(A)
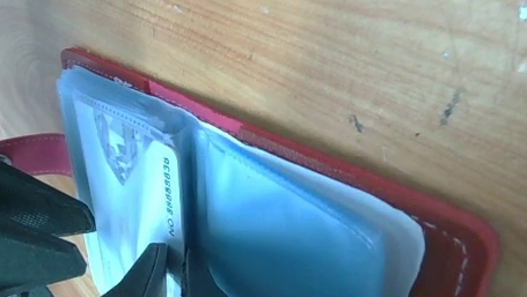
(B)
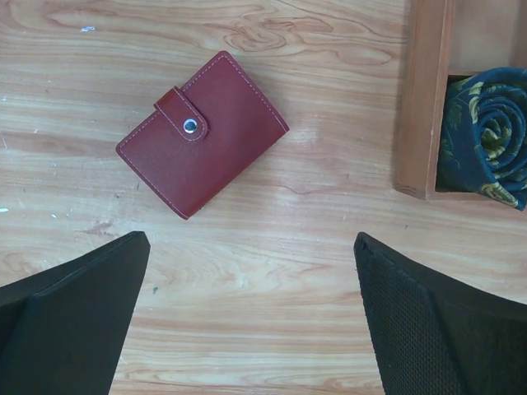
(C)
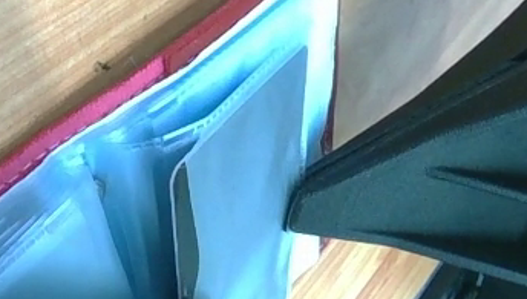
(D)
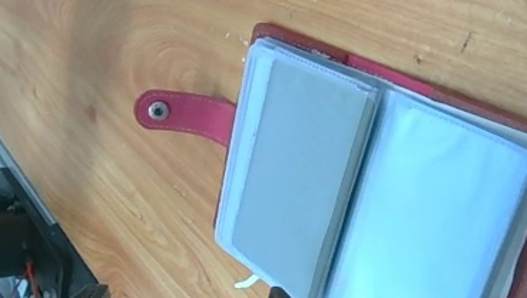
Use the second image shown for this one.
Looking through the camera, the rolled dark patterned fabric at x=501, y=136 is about 10.0 in away.
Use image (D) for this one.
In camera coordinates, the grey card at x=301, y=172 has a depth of 9.5 in.
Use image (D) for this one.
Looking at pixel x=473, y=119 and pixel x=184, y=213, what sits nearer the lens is pixel x=473, y=119.
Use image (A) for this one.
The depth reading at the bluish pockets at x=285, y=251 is 4.5 in.
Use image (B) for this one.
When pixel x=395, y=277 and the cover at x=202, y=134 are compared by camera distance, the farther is the cover at x=202, y=134.
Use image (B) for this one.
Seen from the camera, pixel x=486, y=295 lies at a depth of 3.2 in.
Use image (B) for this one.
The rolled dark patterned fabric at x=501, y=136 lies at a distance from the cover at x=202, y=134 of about 8.5 in.
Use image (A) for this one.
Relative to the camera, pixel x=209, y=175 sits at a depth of 5.1 in.
